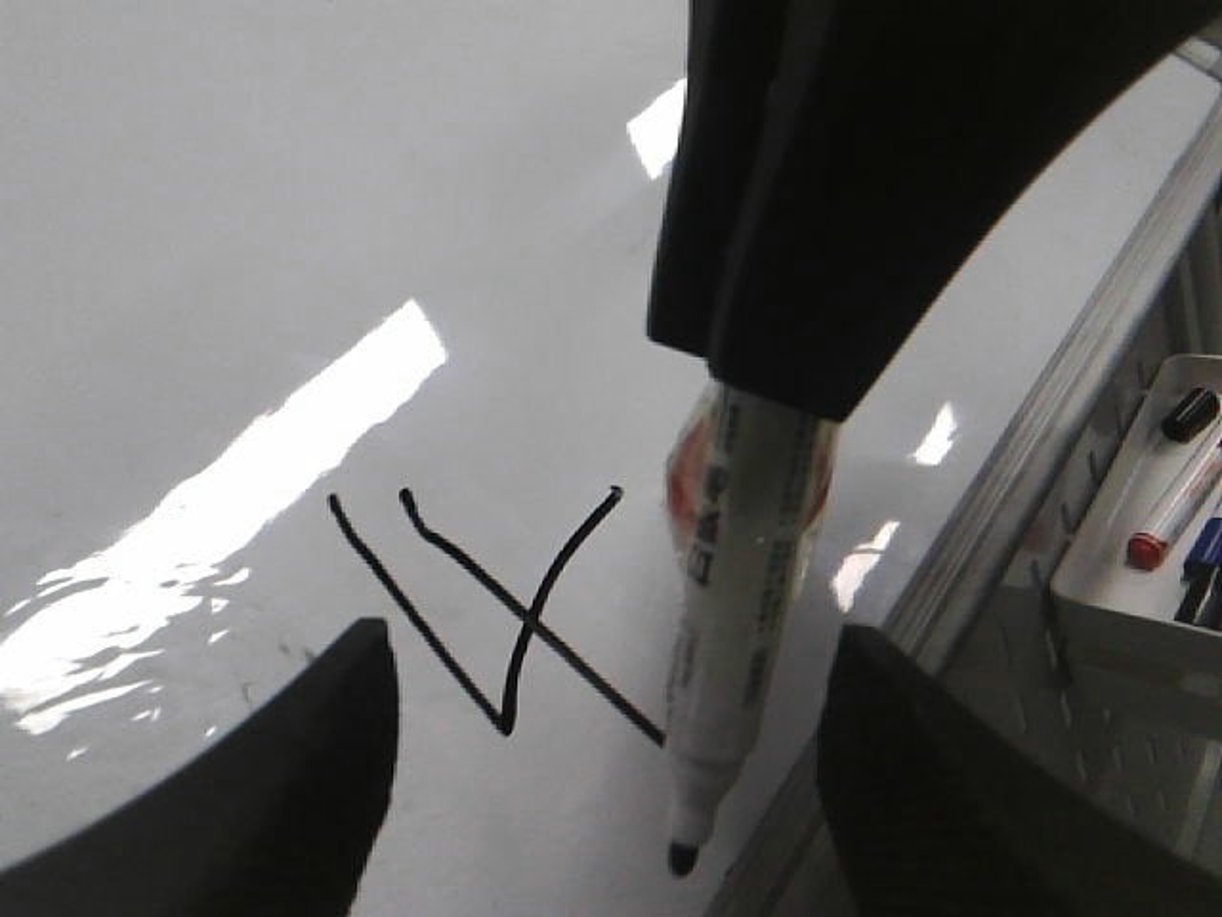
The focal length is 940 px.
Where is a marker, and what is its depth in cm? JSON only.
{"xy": [770, 449], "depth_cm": 13.1}
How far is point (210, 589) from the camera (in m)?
0.221
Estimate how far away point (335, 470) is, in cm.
24.3
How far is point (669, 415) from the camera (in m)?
0.275
